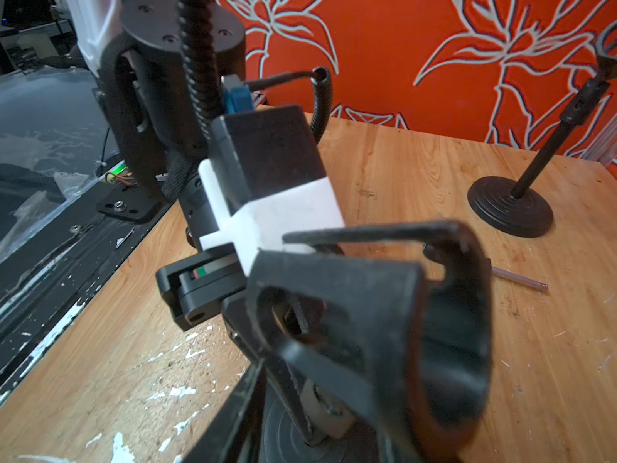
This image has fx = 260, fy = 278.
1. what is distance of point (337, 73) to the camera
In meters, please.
Approximately 0.547m.
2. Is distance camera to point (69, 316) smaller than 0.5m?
yes
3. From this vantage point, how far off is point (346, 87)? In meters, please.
Its depth is about 0.561m.
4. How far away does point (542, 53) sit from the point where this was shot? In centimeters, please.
Looks like 44.2cm.
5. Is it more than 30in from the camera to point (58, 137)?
no
